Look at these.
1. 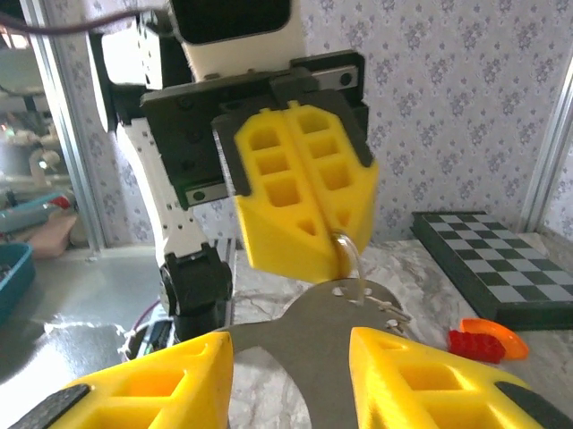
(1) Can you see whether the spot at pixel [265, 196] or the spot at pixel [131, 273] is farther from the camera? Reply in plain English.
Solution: The spot at pixel [131, 273] is the more distant one.
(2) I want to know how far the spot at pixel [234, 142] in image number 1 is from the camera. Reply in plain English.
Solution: The spot at pixel [234, 142] in image number 1 sits about 124 mm away.
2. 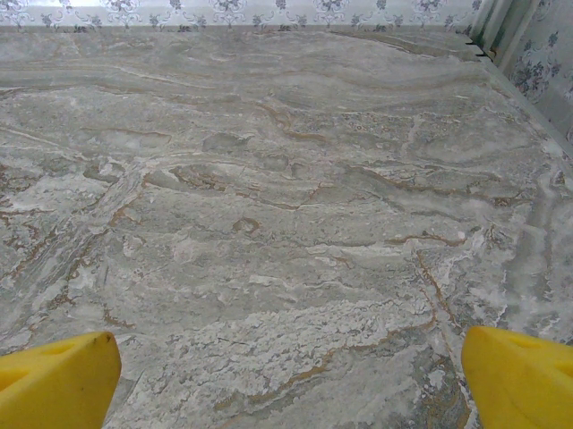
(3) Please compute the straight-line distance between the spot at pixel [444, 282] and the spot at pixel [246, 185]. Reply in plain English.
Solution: Close to 127 mm.
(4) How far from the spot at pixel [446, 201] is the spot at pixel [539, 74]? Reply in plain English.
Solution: I get 275 mm.
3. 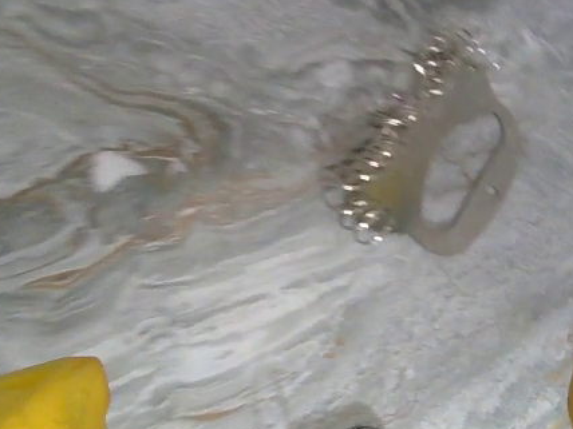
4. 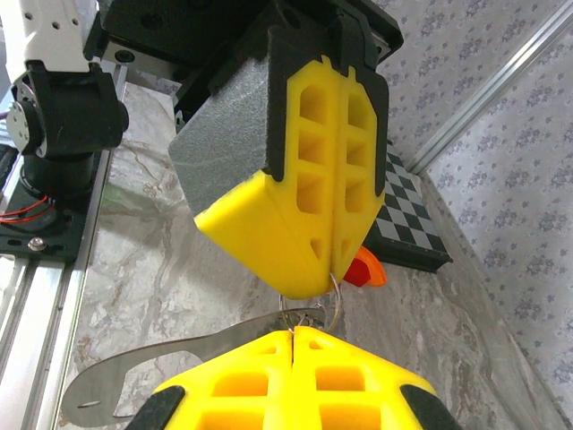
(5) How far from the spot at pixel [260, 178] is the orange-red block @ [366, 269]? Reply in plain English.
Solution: They're about 476 mm apart.
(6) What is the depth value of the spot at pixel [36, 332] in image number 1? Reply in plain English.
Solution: Roughly 529 mm.
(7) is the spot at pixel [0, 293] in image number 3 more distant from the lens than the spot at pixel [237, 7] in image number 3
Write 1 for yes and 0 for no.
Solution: 0
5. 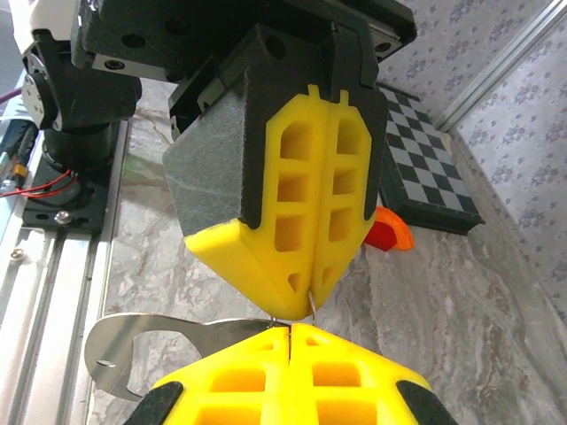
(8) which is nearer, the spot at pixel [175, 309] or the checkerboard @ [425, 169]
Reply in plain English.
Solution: Looks like the spot at pixel [175, 309].
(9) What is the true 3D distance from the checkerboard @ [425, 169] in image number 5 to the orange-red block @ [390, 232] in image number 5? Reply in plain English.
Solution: It comes to 180 mm.
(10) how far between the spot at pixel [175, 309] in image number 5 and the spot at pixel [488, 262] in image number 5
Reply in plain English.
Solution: Best guess: 531 mm.
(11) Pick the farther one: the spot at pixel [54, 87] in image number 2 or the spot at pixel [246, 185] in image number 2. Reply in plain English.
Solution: The spot at pixel [54, 87] in image number 2, I'd say.
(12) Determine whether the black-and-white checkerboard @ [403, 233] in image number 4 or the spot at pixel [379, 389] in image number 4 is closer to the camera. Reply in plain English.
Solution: The spot at pixel [379, 389] in image number 4 is nearer the lens.
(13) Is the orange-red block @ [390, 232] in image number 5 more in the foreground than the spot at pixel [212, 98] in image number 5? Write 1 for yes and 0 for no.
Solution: 0
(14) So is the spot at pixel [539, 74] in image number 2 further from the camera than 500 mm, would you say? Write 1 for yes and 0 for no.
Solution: 0
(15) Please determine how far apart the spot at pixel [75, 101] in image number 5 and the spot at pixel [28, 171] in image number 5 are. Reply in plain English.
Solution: The distance is about 133 mm.
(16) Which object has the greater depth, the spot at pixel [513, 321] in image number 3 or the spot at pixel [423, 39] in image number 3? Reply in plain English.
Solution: The spot at pixel [423, 39] in image number 3 sits farther back.
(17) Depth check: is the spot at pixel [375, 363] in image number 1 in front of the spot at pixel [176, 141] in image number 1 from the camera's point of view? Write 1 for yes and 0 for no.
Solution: 1
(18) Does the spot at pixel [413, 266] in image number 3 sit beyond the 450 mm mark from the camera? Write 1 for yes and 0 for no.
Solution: 0
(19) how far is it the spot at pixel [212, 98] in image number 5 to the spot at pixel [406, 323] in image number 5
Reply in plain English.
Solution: Just about 429 mm.
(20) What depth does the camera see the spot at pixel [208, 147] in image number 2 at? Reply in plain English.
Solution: Close to 244 mm.
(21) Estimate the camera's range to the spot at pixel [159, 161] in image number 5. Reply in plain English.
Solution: The spot at pixel [159, 161] in image number 5 sits about 443 mm away.
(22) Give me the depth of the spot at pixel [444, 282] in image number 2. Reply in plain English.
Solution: Around 180 mm.
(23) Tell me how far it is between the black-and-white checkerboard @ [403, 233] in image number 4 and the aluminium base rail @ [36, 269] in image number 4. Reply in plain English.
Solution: Roughly 521 mm in a straight line.
